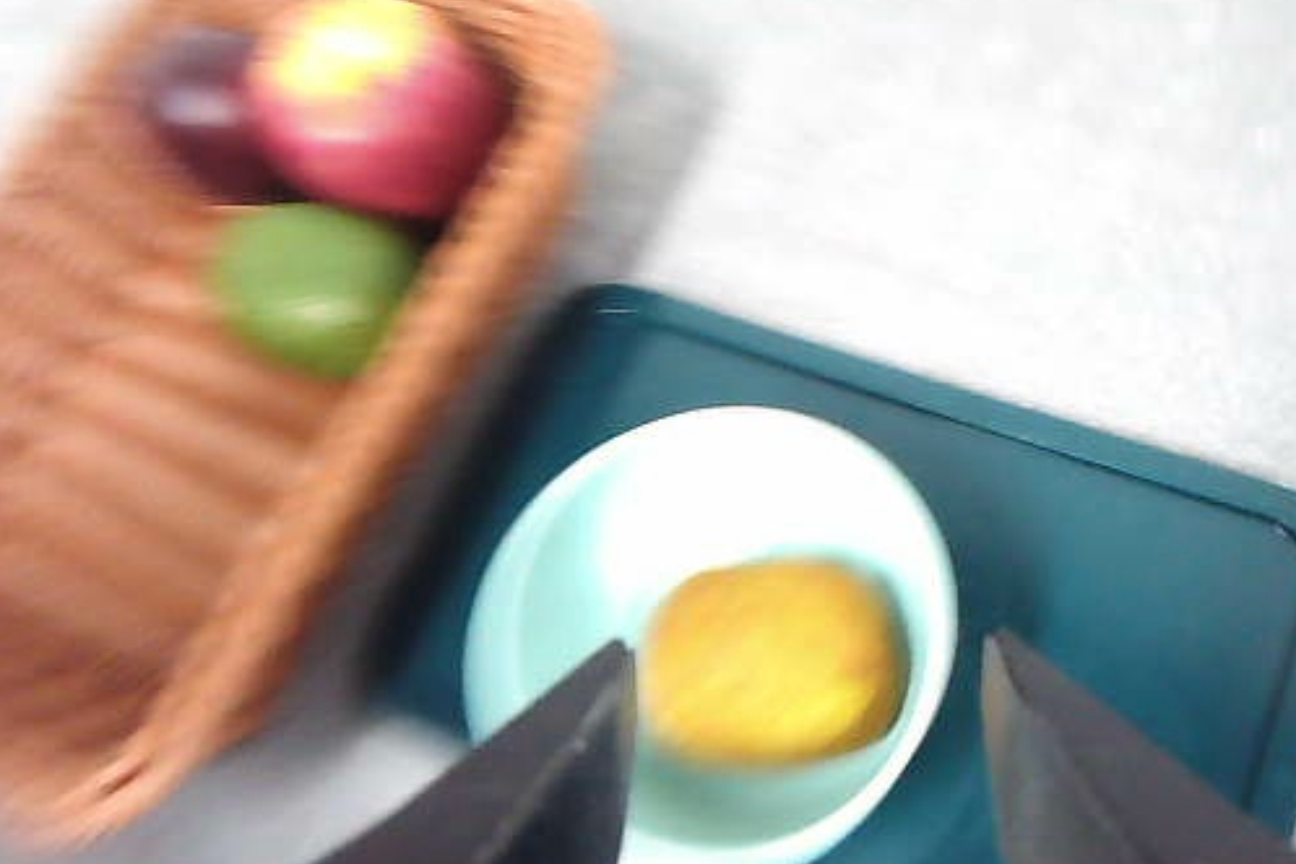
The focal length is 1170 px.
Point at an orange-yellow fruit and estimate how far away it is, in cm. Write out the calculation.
Location: (771, 662)
Edges: (774, 560), (774, 769)
Apparent size = 769 - 560 = 209 px
Actual size ≈ 5.3 cm
Distance from the camera = focal length × actual size / apparent size = 1170 × 5.3 / 209 = 29.7 cm
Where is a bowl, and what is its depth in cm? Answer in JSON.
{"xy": [579, 607], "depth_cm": 32.7}
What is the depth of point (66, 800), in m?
0.301
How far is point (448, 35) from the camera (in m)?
0.384
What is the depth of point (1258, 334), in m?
0.361
